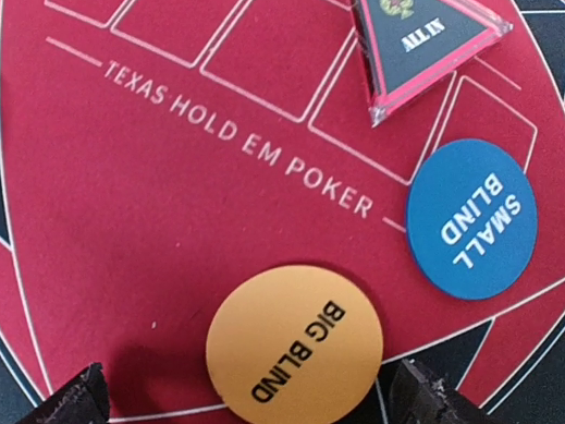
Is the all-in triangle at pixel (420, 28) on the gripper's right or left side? Right
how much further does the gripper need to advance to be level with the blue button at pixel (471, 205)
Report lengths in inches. 1.0 in
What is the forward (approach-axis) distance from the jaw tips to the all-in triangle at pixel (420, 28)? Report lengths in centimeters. 5.4 cm
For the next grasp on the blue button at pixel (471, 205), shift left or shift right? Right
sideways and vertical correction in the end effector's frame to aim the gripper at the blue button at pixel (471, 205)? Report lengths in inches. 2.6 in to the right; 1.8 in up
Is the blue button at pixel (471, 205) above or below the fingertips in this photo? Above
